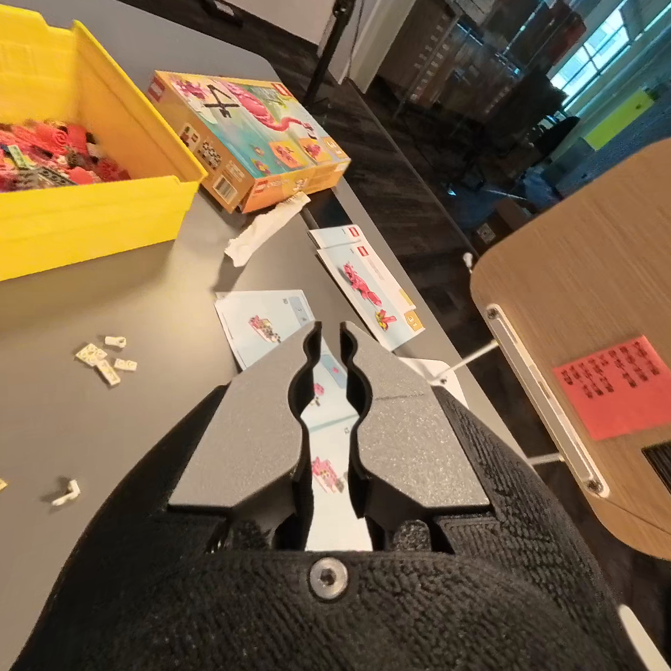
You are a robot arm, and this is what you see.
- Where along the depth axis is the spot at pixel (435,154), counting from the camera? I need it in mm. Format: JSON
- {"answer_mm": 3543}
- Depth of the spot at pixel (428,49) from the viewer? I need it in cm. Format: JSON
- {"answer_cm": 311.5}
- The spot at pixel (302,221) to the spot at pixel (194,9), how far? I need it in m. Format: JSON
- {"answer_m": 2.786}
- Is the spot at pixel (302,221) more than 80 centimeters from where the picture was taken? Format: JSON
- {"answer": false}
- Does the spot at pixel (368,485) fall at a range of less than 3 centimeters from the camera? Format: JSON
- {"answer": false}
